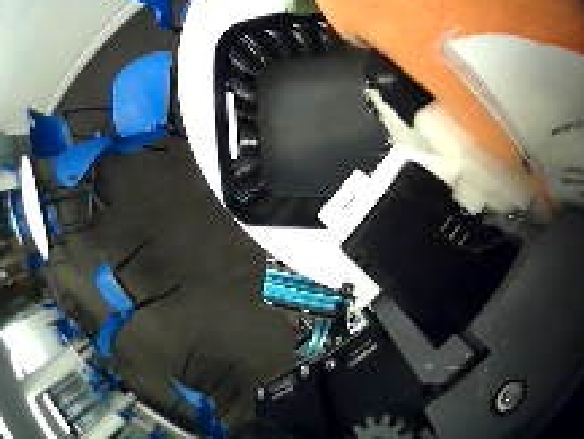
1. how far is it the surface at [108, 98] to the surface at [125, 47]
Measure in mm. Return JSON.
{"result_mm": 571}
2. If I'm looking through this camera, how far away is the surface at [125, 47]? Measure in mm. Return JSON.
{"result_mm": 1107}
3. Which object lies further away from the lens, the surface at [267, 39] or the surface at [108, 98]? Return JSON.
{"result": "surface at [108, 98]"}
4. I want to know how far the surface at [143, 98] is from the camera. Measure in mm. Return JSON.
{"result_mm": 687}
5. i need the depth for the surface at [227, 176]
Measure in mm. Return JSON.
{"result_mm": 282}
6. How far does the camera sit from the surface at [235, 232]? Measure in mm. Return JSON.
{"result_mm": 1459}
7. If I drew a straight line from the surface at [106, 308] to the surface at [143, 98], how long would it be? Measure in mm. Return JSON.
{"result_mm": 3540}
